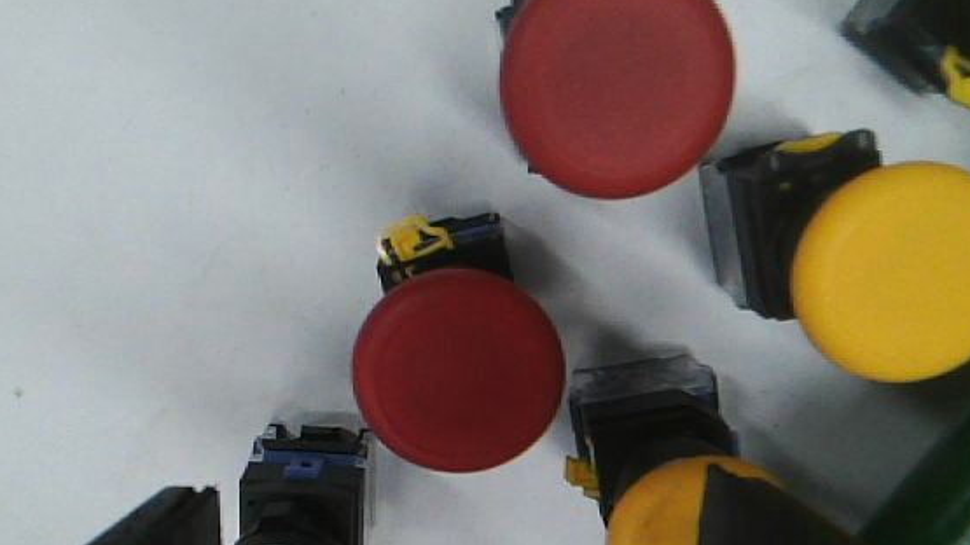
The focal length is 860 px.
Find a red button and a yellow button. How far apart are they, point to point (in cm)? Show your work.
Red button: pixel (619, 49), depth: about 13.9 cm
Yellow button: pixel (906, 257), depth: about 14.7 cm
Gap across the image: about 6.0 cm
Depth gap = 14.7 - 13.9 = 0.8 cm
Straight-line distance = sqrt(gap across the image^2 + depth gap^2) = sqrt(6.0^2 + 0.8^2) = 6.1 cm
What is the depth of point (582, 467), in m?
0.203
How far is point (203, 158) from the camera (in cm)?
21.7
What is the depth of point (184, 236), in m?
0.223
